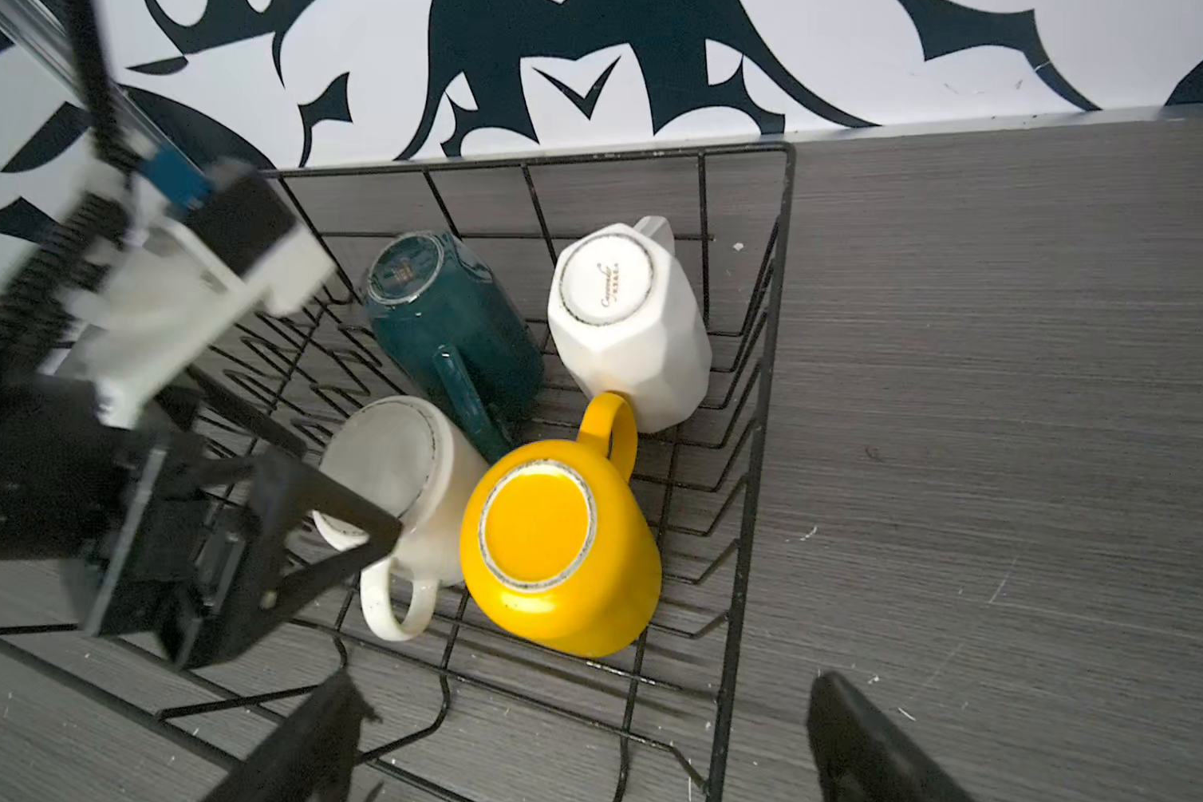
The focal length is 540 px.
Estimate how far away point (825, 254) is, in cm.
39.5
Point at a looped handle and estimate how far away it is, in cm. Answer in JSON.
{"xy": [607, 429], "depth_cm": 25.7}
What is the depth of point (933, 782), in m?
0.067
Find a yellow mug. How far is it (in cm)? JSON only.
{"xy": [559, 552], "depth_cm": 21.6}
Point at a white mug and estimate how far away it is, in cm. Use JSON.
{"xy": [400, 456], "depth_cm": 27.8}
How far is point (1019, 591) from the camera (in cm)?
27.2
